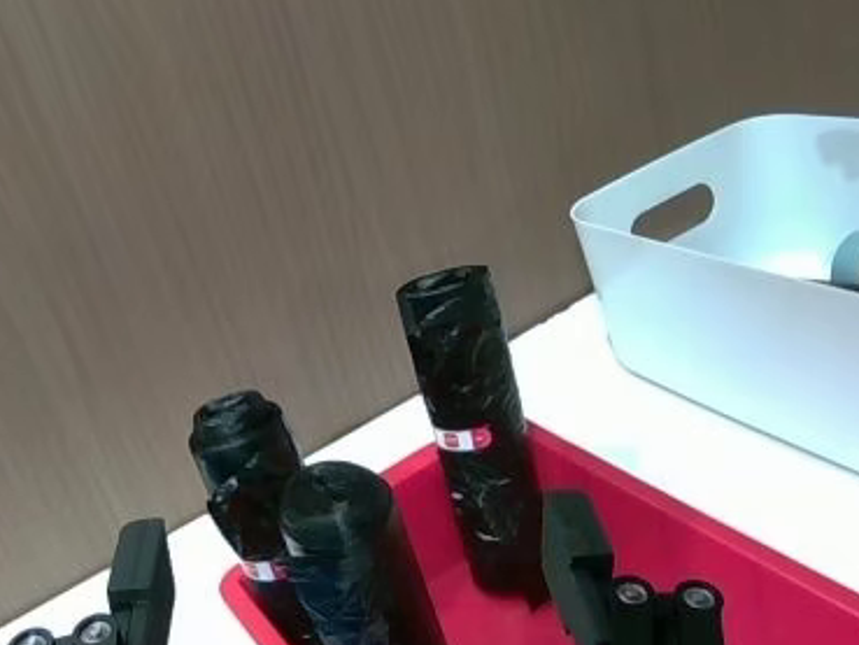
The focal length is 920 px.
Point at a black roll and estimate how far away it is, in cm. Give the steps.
Pixel: (357, 578)
Opposite edges: (313, 621), (422, 581)
Size in pixels = √((422 - 313)² + (621 - 581)²) = 116 px
Real size ≈ 4.1 cm
Depth = focal length × real size / size in pixels = 920 × 4.1 / 116 = 32.5 cm
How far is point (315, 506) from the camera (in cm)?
30.6
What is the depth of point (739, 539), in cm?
36.6
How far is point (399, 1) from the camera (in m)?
0.612
